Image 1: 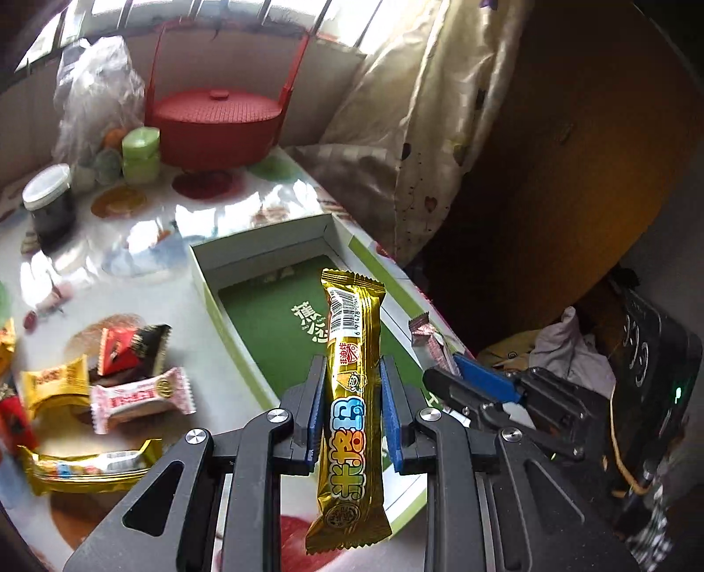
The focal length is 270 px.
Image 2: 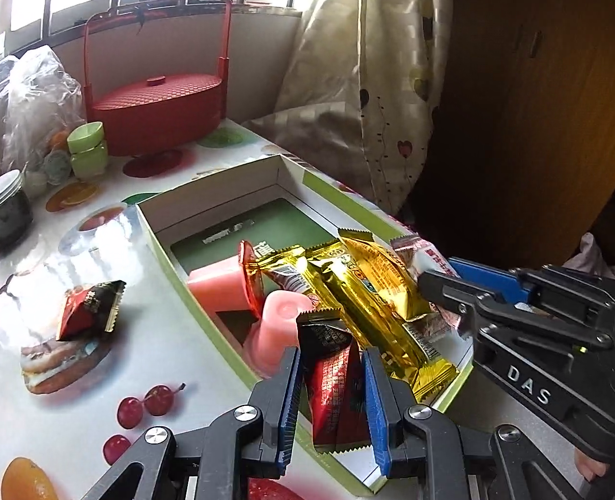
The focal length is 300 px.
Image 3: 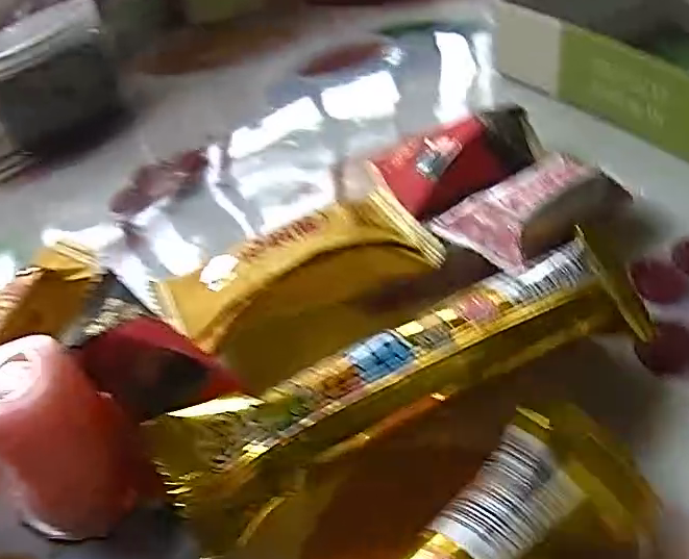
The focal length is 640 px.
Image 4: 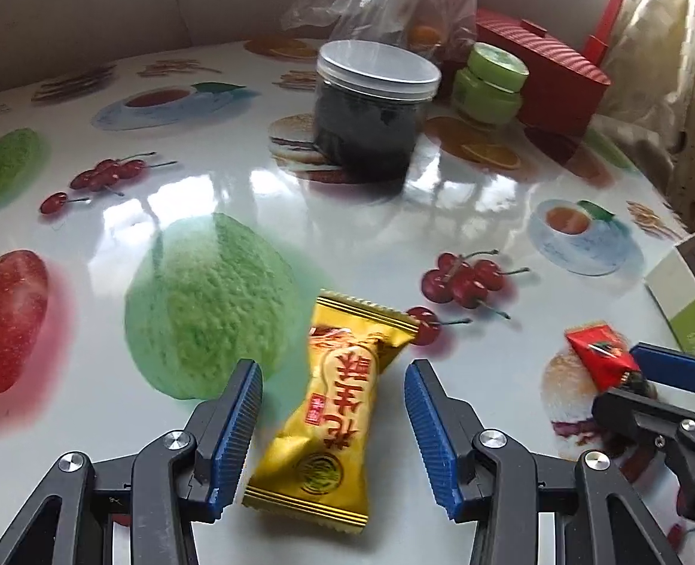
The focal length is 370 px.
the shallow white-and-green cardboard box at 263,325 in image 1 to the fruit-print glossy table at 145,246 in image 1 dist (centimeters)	14.7
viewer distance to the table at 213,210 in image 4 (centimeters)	17.1
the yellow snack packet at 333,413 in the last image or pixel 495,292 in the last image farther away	pixel 495,292 in the last image
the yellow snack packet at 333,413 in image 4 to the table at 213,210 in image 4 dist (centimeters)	11.7
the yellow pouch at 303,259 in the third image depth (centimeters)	17.8
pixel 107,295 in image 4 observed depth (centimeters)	13.3
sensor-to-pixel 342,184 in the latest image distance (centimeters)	19.8
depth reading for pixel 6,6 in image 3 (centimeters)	33.0
